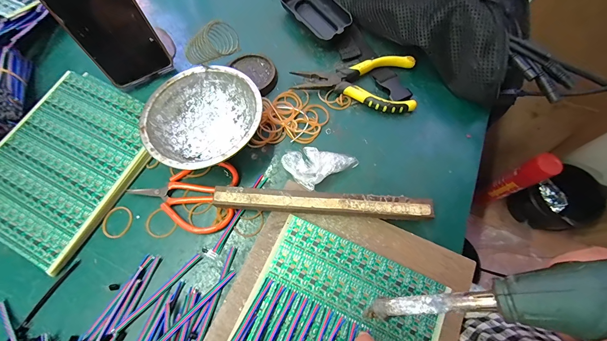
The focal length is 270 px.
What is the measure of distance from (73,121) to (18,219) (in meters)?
0.120

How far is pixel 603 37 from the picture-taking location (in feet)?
1.822

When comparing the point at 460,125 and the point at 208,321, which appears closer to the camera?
the point at 208,321

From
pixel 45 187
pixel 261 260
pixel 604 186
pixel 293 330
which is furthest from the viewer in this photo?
pixel 604 186

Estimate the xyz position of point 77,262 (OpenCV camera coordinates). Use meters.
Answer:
(-0.231, 0.094, 0.281)

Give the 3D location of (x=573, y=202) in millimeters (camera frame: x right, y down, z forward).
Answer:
(908, 107, 926)

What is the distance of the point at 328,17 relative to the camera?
385 mm

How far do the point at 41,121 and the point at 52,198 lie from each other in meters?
0.109

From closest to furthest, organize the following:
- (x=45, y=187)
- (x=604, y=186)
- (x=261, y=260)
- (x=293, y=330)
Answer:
(x=293, y=330) < (x=261, y=260) < (x=45, y=187) < (x=604, y=186)

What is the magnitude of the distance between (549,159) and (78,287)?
38.51 inches

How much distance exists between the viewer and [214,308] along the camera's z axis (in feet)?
0.853

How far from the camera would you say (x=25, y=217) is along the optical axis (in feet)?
0.942

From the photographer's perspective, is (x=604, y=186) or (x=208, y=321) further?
(x=604, y=186)

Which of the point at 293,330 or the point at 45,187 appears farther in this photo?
the point at 45,187

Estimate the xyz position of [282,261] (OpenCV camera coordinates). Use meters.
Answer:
(-0.021, 0.088, 0.266)

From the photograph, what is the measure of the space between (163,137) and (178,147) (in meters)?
0.018

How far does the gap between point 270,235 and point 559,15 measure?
736 mm

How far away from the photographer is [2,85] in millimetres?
322

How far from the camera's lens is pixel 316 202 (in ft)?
0.896

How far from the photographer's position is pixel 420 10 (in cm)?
32.0

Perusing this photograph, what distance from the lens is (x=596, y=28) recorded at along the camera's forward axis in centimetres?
54.0

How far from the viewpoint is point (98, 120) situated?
328 millimetres

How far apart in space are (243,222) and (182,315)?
99mm
